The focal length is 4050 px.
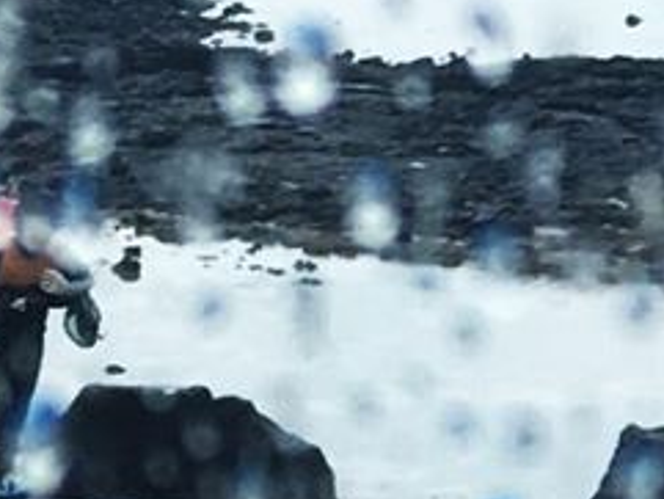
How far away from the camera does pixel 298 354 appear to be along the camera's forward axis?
26144 mm

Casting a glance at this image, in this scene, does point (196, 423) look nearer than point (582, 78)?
Yes

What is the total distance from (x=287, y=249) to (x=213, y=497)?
959 cm

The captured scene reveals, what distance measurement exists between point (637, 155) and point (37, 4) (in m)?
7.76

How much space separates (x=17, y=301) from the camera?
19.1 metres

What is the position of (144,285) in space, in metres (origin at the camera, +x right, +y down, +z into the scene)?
(-1.30, 0.25, 28.04)

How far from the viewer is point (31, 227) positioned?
19.4 meters

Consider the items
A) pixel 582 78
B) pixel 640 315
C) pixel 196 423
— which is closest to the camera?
pixel 196 423

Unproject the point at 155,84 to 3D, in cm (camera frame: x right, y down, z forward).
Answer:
(-151, -141, 3457)

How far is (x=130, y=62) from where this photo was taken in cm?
3547

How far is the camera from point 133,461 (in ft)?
65.1

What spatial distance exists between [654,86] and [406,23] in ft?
15.0

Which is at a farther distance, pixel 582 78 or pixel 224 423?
pixel 582 78

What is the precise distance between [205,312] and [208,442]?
7169 mm

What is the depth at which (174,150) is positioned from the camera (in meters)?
32.1

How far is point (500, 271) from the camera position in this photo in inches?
1141

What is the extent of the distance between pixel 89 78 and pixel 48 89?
642 mm

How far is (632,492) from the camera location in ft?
64.6

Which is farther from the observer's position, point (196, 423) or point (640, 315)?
point (640, 315)

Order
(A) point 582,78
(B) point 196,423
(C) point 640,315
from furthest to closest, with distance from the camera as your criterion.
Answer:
(A) point 582,78
(C) point 640,315
(B) point 196,423

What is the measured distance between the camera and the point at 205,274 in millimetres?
28372

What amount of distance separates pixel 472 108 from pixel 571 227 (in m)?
3.58

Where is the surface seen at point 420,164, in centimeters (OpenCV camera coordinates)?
(69, -67, 3189)
